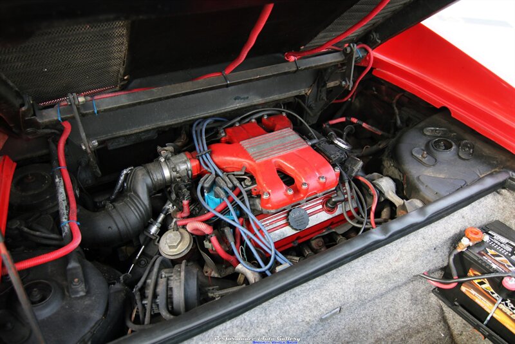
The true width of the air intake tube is 12 cm.
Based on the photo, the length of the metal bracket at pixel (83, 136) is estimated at 26 cm.
